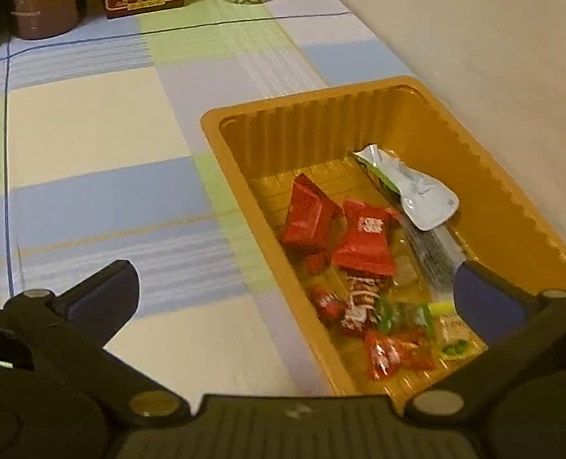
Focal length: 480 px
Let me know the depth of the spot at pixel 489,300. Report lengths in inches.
4.6 in
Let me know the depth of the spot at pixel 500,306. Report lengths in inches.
4.3 in
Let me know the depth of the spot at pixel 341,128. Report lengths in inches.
16.7 in
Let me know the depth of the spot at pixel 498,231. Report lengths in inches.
14.7 in
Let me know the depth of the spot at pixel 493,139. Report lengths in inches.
18.6 in
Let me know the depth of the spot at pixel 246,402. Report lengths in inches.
2.6 in
